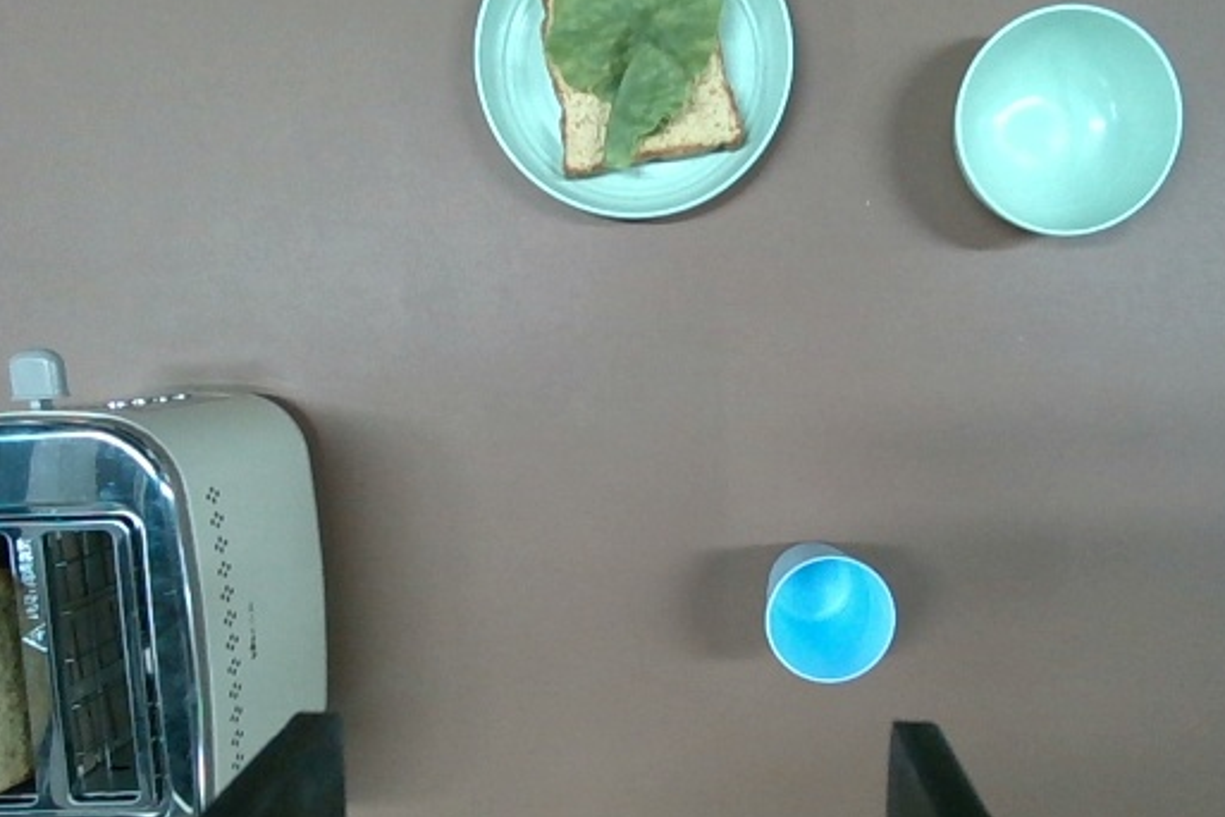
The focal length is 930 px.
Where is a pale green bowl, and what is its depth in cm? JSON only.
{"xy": [1068, 106], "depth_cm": 58.6}
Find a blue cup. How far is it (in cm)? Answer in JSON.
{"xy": [829, 612], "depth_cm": 61.3}
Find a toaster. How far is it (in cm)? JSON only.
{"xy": [151, 519], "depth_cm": 44.8}
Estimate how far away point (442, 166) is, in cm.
60.7
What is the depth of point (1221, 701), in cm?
63.8
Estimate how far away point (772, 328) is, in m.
0.616
